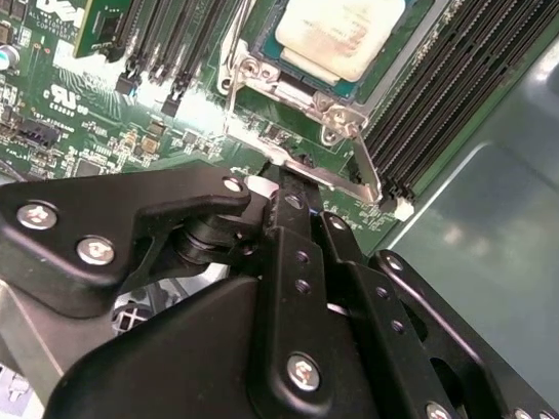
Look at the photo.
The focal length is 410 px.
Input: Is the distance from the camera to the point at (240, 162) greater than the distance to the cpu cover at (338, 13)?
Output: yes
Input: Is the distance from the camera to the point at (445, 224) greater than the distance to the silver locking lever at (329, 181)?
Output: yes
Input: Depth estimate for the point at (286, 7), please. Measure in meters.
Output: Somewhere near 0.160 m.
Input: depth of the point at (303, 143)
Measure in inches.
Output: Roughly 8.0 in.
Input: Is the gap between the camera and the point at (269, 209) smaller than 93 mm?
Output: no
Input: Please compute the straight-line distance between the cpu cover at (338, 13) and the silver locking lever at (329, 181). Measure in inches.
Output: They're about 2.7 in apart.
